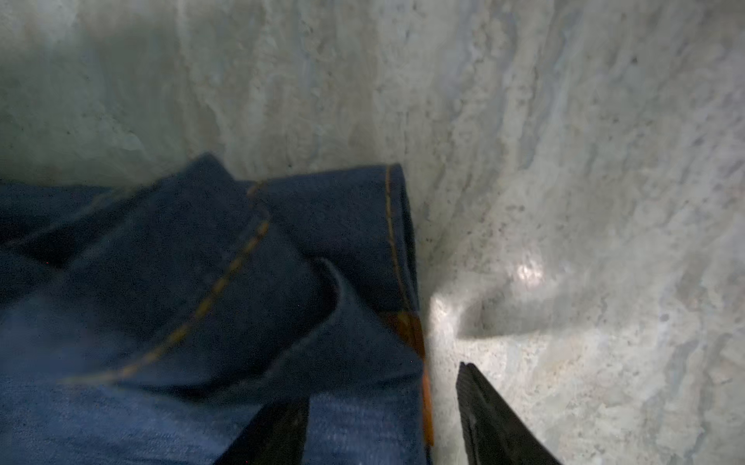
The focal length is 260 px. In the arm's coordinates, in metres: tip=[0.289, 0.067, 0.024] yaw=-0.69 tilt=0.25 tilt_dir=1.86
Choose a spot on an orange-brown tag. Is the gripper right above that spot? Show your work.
Orange-brown tag: at (411, 326)
Going straight down, the gripper lands at: (388, 338)
Error right in the image ≈ 0.010 m
Error up in the image ≈ 0.017 m
Image right, in the arm's axes = (cos(yaw), sin(yaw)) = (cos(-0.69), sin(-0.69)) = (0.771, -0.637)
Image up, in the arm's axes = (-sin(yaw), cos(yaw)) = (0.637, 0.771)
Move = error right × image right + error up × image up = 0.010 × (0.771, -0.637) + 0.017 × (0.637, 0.771) = (0.019, 0.007) m
Target = tip + move = (0.289, 0.067) + (0.019, 0.007) = (0.308, 0.074) m
Length of the move = √(0.019² + 0.007²) = 0.02025 m
Lined up (within 0.02 m)? 0.02025 ≥ 0.02, so no
